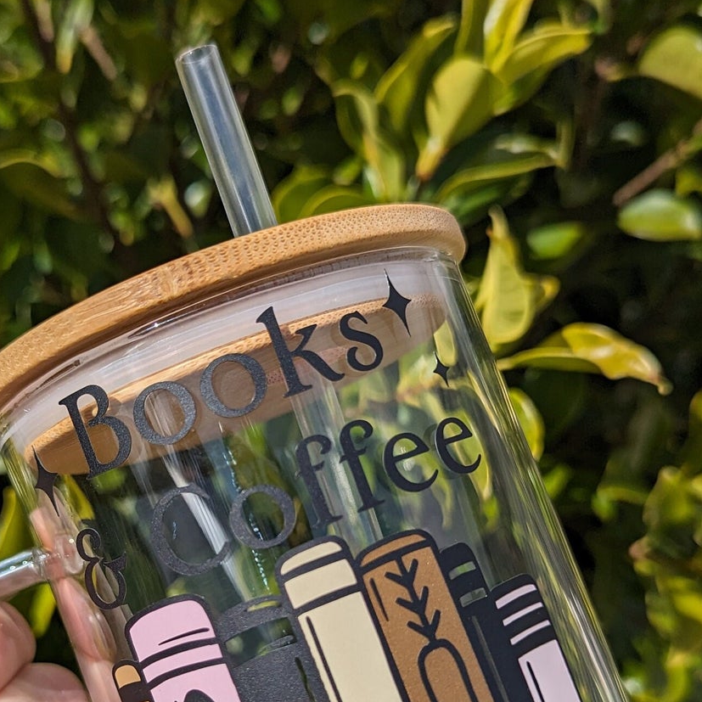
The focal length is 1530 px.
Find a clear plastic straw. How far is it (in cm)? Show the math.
Pixel: (224, 139)
Edges: (192, 48), (255, 230)
Size in the image = sqrt((255 - 192)^2 + (230 - 48)^2) = 193 px
True size ≈ 3.3 cm
Depth = focal length * true size / size in the image = 1530 * 3.3 / 193 = 26.2 cm
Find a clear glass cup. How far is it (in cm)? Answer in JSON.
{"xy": [344, 676], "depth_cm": 23.6}
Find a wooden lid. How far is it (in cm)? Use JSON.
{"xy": [199, 286], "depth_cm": 23.2}
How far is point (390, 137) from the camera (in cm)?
30.6
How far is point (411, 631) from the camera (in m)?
0.238
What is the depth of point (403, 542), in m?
0.241
